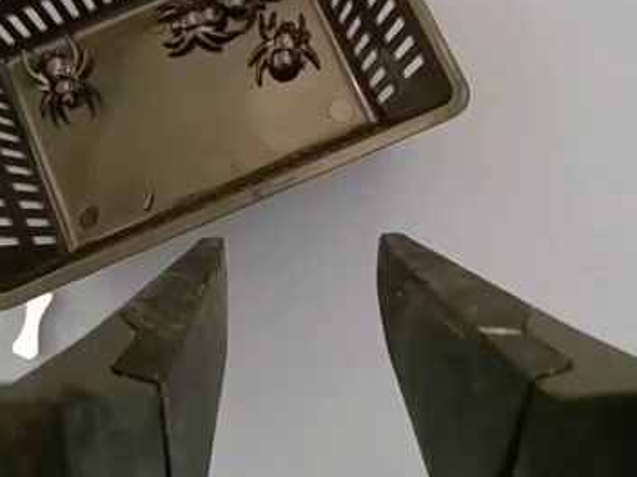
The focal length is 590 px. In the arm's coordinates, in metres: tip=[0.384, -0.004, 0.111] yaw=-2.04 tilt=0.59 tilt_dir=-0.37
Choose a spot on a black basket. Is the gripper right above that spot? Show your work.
Black basket: pixel (176, 82)
Spot straight below the gripper: (291, 292)
Gap right in the image ≈ -0.043 m
Gap up in the image ≈ 0.080 m
Image right, in the arm's axes = (cos(yaw), sin(yaw)) = (cos(-2.04), sin(-2.04)) = (-0.452, -0.892)
Image up, in the arm's axes = (-sin(yaw), cos(yaw)) = (0.892, -0.452)
Move = gap right × image right + gap up × image up = -0.043 × (-0.452, -0.892) + 0.080 × (0.892, -0.452) = (0.091, 0.002) m
New position = tip + move = (0.384, -0.004) + (0.091, 0.002) = (0.475, -0.002) m
Distance to move = √(0.091² + 0.002²) = 0.091 m
Lined up (within 0.02 m)? 0.091 ≥ 0.02, so no
